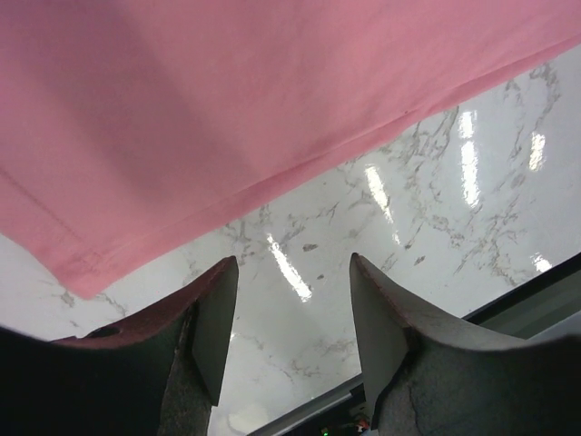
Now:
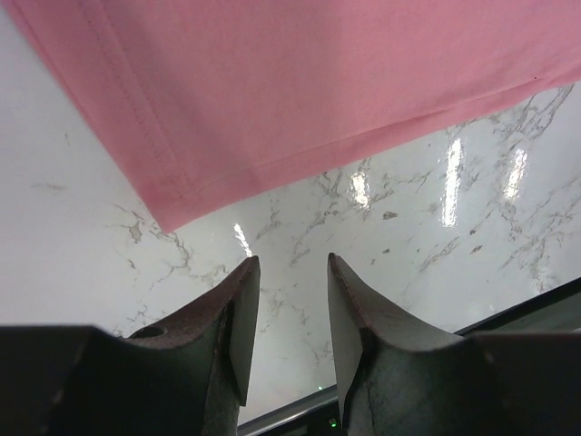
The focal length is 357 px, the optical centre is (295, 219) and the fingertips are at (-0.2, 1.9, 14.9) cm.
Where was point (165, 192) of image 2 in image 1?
[75, 267]
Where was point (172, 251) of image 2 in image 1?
[107, 308]
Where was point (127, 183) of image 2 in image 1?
[41, 265]
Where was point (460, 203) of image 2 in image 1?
[382, 224]
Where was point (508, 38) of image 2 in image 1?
[366, 84]
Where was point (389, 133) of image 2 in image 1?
[276, 182]
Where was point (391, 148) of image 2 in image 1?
[286, 193]
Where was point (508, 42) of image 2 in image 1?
[367, 87]
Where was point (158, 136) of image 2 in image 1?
[57, 225]
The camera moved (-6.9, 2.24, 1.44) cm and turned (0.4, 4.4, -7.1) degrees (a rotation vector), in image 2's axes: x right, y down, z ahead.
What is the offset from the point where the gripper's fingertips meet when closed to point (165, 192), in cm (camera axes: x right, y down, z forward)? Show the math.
Match in image 1: (75, 267)
Lens distortion: small
With the camera's turn undone = (75, 267) rotated by (-0.4, -4.4, 7.1) degrees = (30, 241)
Disparity in x = 30 − 165 = -135 px
Pixels from centre = 30 − 295 = -265 px
Depth = (focal length × move right − pixels from centre × move ahead) ÷ disparity = (357 × (-6.9) − (-265) × 1.44) ÷ (-135) = (-2463.3 − (-381.6)) ÷ (-135) = -2081.7 ÷ (-135) = 15.4 cm
Right of the camera = (x − centre x) × depth ÷ focal length = (165 − 295) × 15.4 ÷ 357 = -5.6 cm
Down from the camera = (y − centre y) × depth ÷ focal length = (192 − 219) × 15.4 ÷ 357 = -1.2 cm
From the fingertips = (right, down, depth) − fingertips = (-5.6, -1.2, 15.4) − (-0.2, 1.9, 14.9) = (-5.4, -3.1, 0.5) cm
Between the fingers? no
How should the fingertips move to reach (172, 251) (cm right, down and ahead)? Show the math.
Match in image 1: (107, 308)
Lens distortion: small
With the camera's turn undone = (107, 308) rotated by (-0.4, -4.4, 7.1) degrees = (60, 288)
Disparity in x = 60 − 172 = -112 px
Pixels from centre = 60 − 295 = -235 px
Depth = (focal length × move right − pixels from centre × move ahead) ÷ disparity = (357 × (-6.9) − (-235) × 1.44) ÷ (-112) = (-2463.3 − (-338.4)) ÷ (-112) = -2124.9 ÷ (-112) = 19.0 cm
Right of the camera = (x − centre x) × depth ÷ focal length = (172 − 295) × 19.0 ÷ 357 = -6.5 cm
Down from the camera = (y − centre y) × depth ÷ focal length = (251 − 219) × 19.0 ÷ 357 = 1.7 cm
From the fingertips = (right, down, depth) − fingertips = (-6.5, 1.7, 19.0) − (-0.2, 1.9, 14.9) = (-6.3, -0.2, 4.1) cm
Between the fingers? no
